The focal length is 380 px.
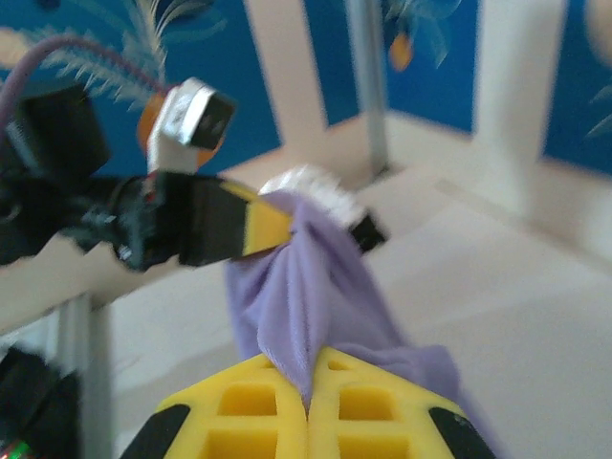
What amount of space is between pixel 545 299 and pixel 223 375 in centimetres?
56.2

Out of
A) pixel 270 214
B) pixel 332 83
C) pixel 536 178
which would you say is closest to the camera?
pixel 270 214

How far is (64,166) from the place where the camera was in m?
0.262

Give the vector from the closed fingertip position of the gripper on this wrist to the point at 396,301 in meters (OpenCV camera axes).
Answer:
(0.138, 0.075, 0.473)

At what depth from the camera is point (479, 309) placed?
0.522m

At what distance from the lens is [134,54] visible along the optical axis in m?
0.618

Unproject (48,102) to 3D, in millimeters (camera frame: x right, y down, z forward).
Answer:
(-166, -82, 242)

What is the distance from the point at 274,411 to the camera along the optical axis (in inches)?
2.78

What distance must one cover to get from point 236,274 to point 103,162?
141mm

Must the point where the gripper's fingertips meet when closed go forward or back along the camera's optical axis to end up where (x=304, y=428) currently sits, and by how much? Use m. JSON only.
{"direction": "back", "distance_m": 0.035}

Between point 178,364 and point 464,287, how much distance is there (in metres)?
0.443

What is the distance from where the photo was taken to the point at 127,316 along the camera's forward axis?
671mm

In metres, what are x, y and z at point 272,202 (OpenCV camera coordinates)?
(-0.024, -0.020, 0.281)

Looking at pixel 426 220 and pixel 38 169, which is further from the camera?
pixel 426 220

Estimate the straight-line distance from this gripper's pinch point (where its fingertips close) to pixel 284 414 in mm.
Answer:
32

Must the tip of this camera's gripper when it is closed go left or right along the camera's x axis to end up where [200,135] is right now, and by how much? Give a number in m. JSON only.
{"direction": "left", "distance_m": 0.074}

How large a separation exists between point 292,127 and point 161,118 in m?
0.576

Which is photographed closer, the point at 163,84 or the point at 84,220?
the point at 84,220

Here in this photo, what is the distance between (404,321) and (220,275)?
0.350m

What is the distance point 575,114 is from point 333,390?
586mm

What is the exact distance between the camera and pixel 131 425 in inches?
19.47

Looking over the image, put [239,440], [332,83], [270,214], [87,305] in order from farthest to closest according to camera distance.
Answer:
[332,83] > [87,305] > [270,214] > [239,440]

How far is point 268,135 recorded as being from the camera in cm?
79.3

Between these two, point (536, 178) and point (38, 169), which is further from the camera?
point (536, 178)

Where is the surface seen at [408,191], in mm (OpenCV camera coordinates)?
(223, -81, 800)

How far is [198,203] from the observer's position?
25.6 cm

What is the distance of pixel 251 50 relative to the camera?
2.297 feet
